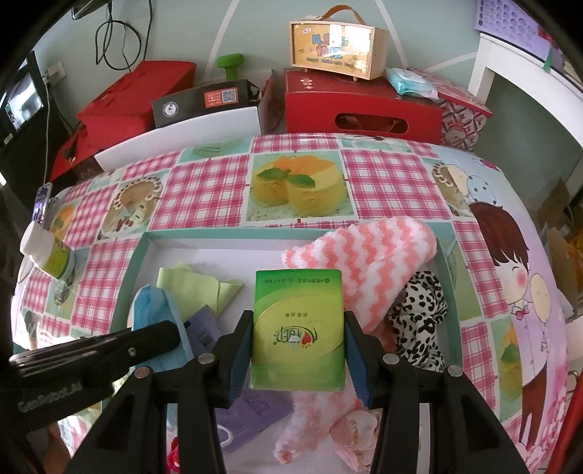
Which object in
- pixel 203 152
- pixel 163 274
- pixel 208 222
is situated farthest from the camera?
pixel 203 152

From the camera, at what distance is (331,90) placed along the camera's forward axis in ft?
1.070

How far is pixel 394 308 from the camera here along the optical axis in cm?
14.6

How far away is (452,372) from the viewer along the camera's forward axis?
0.062 m

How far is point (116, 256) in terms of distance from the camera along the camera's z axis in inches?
8.61

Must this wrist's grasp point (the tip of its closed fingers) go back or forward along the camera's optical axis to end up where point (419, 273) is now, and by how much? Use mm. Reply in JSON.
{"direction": "forward", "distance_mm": 23}

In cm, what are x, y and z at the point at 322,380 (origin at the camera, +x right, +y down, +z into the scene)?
(1.3, 5.8, 9.4)

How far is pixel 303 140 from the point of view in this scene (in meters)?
0.295

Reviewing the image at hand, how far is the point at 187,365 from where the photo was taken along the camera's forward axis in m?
0.070

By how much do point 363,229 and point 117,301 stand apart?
230 millimetres

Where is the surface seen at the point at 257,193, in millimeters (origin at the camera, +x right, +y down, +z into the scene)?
(-43, -73, 247)

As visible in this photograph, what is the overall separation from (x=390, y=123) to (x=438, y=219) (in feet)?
0.835

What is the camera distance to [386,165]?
0.868ft

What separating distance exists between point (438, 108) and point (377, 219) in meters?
0.356

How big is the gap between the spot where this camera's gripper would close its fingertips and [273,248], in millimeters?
90

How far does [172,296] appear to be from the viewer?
171mm

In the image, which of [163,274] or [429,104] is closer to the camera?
[163,274]

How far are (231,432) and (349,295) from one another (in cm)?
13.4

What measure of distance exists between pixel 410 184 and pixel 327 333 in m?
0.234

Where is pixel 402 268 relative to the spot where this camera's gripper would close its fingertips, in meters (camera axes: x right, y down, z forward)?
(0.070, -0.029, 0.009)

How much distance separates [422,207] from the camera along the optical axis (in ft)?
0.754

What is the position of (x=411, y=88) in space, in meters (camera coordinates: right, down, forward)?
(0.234, -0.341, 0.311)

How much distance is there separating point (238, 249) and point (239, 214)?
0.154 feet

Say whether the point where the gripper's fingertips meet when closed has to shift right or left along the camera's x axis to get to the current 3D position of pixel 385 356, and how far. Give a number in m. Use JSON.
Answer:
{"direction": "right", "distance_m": 0.034}

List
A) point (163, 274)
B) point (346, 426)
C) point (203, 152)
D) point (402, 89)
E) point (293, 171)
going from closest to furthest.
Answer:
point (346, 426)
point (163, 274)
point (293, 171)
point (203, 152)
point (402, 89)

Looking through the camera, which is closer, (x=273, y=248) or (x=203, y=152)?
(x=273, y=248)

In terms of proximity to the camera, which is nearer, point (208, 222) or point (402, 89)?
point (208, 222)
